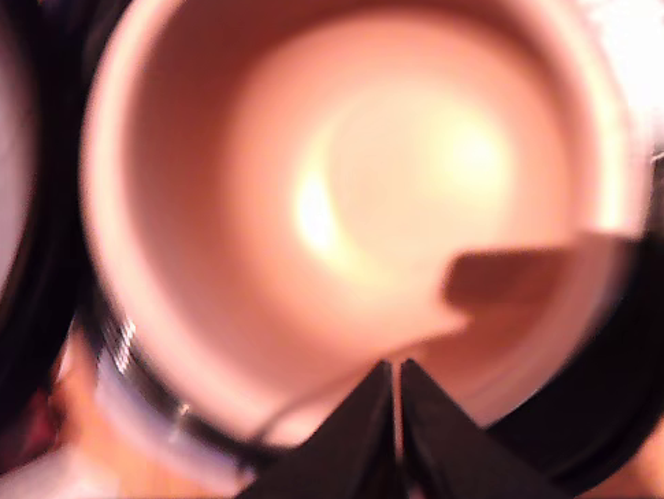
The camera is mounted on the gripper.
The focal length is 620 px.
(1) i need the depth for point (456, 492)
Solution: About 0.081 m.
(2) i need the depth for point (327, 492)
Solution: About 0.082 m.
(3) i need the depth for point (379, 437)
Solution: About 0.104 m.
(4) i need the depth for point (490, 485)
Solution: About 0.081 m.
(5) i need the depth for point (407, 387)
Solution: About 0.116 m.
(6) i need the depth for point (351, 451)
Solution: About 0.094 m.
